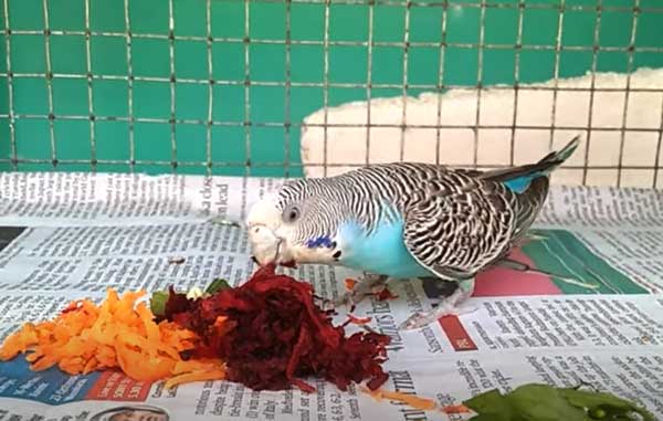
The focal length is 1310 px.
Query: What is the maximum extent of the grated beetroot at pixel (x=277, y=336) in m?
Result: roughly 0.099 m
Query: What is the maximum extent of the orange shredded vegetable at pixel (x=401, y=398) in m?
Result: roughly 0.032 m
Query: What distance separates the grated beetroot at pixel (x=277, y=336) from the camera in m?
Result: roughly 0.563 m
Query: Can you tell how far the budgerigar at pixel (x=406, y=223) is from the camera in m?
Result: roughly 0.644 m
